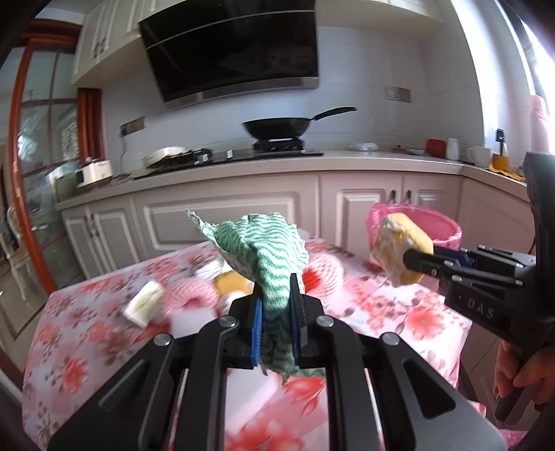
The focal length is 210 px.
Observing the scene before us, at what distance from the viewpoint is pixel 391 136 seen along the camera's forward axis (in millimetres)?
1071

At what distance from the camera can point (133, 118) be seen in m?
1.132

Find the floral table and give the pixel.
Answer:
(86, 347)

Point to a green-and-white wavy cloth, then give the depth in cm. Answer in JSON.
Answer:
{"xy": [267, 250], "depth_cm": 10.9}

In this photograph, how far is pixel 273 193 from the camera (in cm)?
69.6

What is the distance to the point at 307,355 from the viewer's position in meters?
0.064

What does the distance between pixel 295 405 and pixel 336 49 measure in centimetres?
147.9

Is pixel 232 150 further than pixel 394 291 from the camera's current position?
Yes

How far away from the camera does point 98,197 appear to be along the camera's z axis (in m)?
0.738

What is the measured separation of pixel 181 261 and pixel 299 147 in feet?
2.016

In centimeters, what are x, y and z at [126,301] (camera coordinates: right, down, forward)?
(-31.7, 15.5, 35.3)

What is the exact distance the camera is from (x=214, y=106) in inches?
43.08

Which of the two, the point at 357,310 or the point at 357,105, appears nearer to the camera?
the point at 357,310

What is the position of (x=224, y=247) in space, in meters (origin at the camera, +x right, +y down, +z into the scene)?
(-0.031, 0.011, 0.125)

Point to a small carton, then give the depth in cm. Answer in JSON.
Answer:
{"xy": [144, 304], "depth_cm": 31.4}

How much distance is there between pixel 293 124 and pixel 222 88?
534 millimetres

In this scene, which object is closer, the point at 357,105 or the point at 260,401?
the point at 260,401

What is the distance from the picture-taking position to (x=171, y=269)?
0.469 meters

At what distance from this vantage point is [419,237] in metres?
0.161

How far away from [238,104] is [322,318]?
1.281 metres
